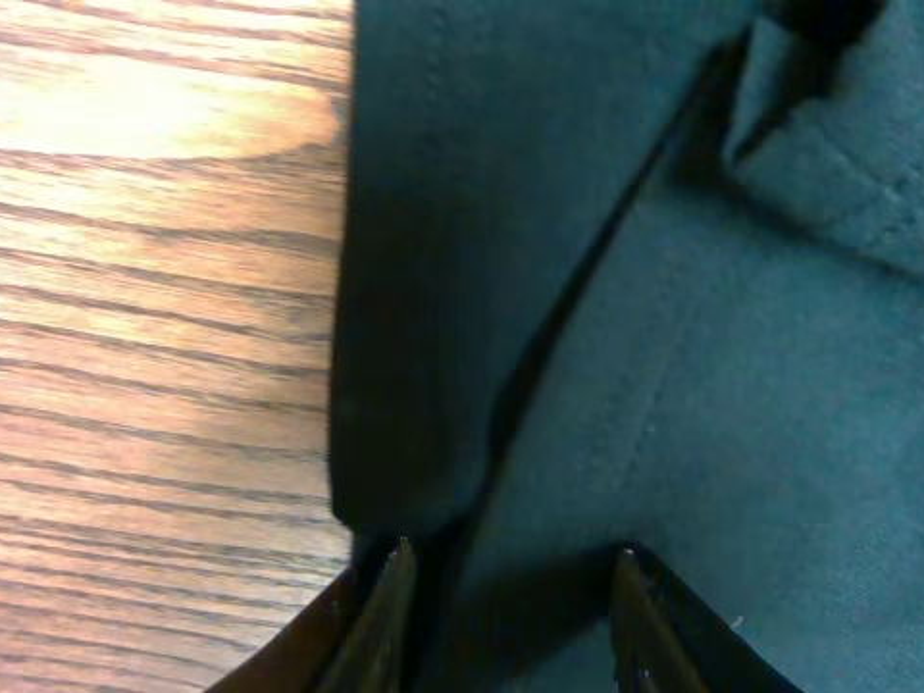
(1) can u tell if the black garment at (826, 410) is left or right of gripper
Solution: The answer is right.
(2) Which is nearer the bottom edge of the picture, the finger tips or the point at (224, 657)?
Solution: The point at (224, 657) is nearer the bottom of the picture than the finger tips.
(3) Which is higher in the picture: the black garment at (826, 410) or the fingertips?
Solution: The black garment at (826, 410) is higher in the picture.
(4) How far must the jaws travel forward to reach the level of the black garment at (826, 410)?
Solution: Around 2.1 cm to go.
